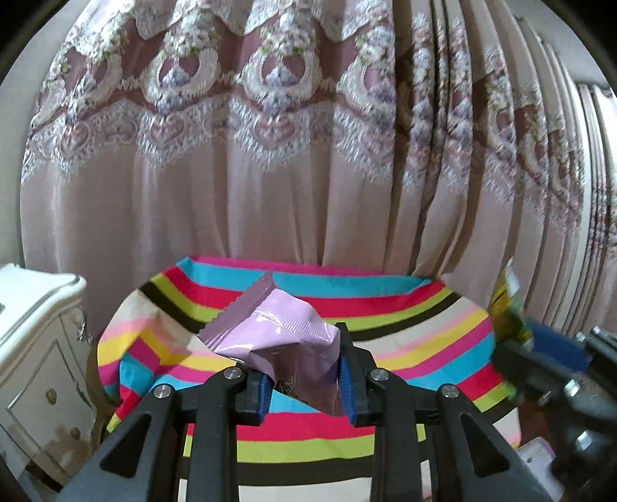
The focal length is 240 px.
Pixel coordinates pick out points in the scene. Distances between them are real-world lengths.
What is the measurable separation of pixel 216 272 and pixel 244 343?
0.625 m

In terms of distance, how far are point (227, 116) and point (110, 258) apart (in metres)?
0.505

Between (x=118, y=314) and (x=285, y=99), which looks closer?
(x=118, y=314)

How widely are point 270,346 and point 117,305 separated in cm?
73.8

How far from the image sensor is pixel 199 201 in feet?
1.900

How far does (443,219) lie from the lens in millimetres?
590

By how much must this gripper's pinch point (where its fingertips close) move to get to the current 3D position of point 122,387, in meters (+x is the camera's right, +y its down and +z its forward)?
(-0.322, 0.179, 0.153)

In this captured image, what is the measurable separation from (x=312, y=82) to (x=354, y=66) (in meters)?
0.132

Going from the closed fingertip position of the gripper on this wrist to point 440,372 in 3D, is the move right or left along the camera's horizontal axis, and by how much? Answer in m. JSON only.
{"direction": "right", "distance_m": 0.338}

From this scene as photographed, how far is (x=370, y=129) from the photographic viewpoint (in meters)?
0.507

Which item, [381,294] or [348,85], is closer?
[348,85]

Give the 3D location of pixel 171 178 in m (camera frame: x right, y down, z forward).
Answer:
(-0.342, -0.223, 0.509)

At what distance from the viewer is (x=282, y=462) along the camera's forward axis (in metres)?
0.269

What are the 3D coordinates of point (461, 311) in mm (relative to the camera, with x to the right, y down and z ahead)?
(440, 127, 560)

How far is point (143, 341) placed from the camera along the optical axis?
0.360 m

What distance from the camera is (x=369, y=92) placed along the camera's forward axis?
467 mm

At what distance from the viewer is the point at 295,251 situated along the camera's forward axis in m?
0.678

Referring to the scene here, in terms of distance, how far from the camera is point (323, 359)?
3.50 inches

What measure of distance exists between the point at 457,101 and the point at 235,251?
0.790 metres

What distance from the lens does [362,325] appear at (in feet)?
2.185

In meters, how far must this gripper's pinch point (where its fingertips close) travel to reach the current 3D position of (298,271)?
0.564

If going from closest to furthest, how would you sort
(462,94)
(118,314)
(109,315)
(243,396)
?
(243,396), (118,314), (462,94), (109,315)

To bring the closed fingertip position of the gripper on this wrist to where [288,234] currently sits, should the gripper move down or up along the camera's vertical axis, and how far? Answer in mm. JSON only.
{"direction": "up", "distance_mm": 122}

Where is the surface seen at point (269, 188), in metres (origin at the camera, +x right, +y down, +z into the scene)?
(-0.091, -0.197, 0.577)

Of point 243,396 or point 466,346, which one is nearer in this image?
point 243,396

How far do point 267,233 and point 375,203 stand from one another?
0.303m

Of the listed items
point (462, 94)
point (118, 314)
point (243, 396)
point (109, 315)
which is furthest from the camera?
point (109, 315)
